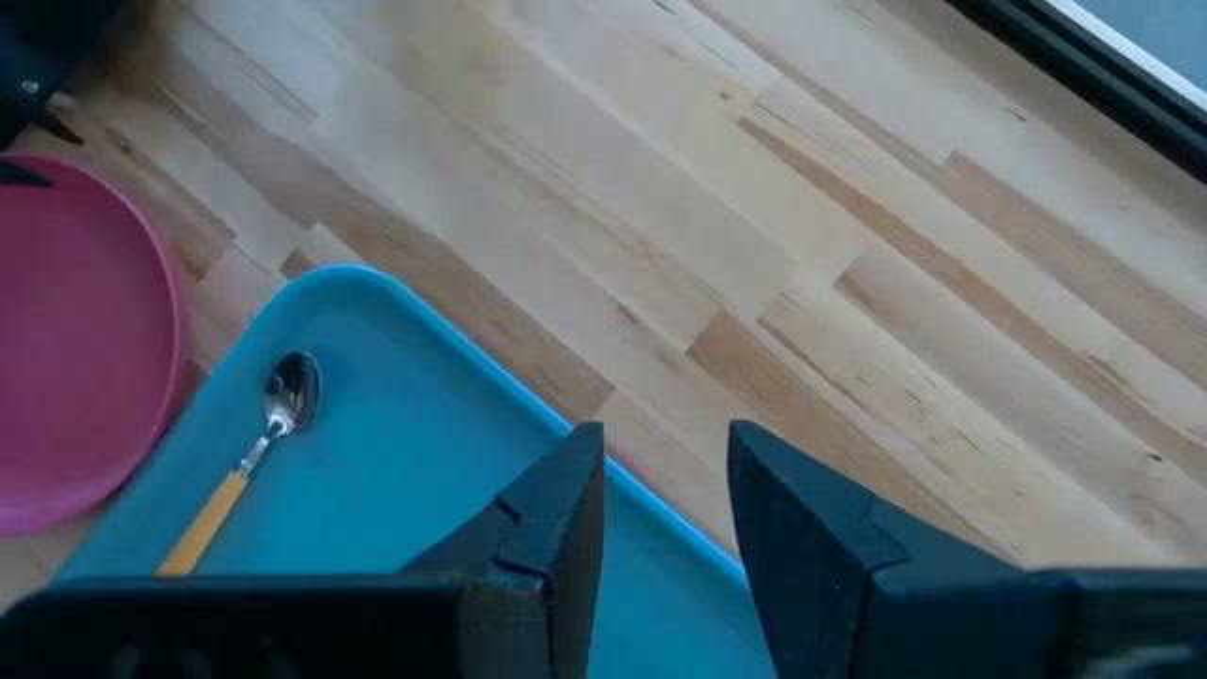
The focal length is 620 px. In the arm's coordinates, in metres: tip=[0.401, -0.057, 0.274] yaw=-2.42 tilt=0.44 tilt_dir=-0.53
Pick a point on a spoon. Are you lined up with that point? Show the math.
Spoon: at (291, 387)
Where the gripper would land: (698, 397)
Error right in the image ~ -0.256 m
Error up in the image ~ 0.006 m
Image right, in the arm's axes = (cos(yaw), sin(yaw)) = (cos(-2.42), sin(-2.42)) = (-0.751, -0.661)
Image up, in the arm's axes = (-sin(yaw), cos(yaw)) = (0.661, -0.751)
Move = error right * image right + error up * image up = -0.256 * (-0.751, -0.661) + 0.006 * (0.661, -0.751) = (0.196, 0.165) m
Target = tip + move = (0.401, -0.057) + (0.196, 0.165) = (0.597, 0.108) m
Distance to move = sqrt(0.196**2 + 0.165**2) = 0.256 m
Lined up (within 0.02 m)? 0.256 >= 0.02, so no
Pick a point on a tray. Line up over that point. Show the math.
Tray: at (434, 427)
Where the gripper would land: (698, 397)
Error right in the image ~ -0.171 m
Error up in the image ~ -0.020 m
Image right, in the arm's axes = (cos(yaw), sin(yaw)) = (cos(-2.42), sin(-2.42)) = (-0.751, -0.661)
Image up, in the arm's axes = (-sin(yaw), cos(yaw)) = (0.661, -0.751)
Move = error right * image right + error up * image up = -0.171 * (-0.751, -0.661) + (-0.020) * (0.661, -0.751) = (0.115, 0.128) m
Target = tip + move = (0.401, -0.057) + (0.115, 0.128) = (0.516, 0.071) m
Distance to move = sqrt(0.115**2 + 0.128**2) = 0.172 m
Lined up before moving (within 0.02 m)? 0.172 >= 0.02, so no
